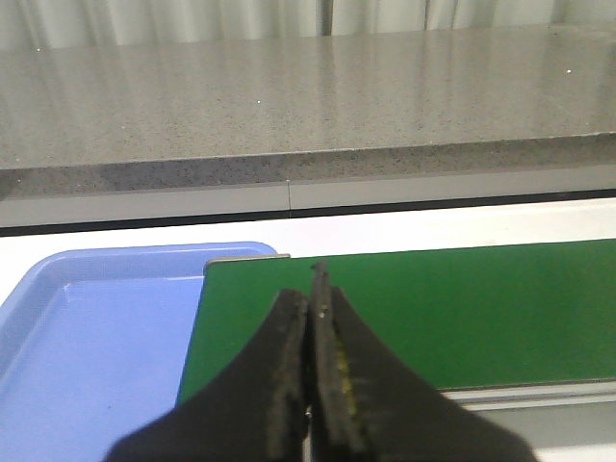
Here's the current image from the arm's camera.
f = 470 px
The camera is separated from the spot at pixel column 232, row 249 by 51.6 cm.
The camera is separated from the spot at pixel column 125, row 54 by 102.2 cm.
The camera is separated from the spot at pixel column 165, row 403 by 38.7 cm.
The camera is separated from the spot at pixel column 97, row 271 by 51.9 cm.
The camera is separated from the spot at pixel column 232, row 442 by 5.8 cm.
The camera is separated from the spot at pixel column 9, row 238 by 61.0 cm.
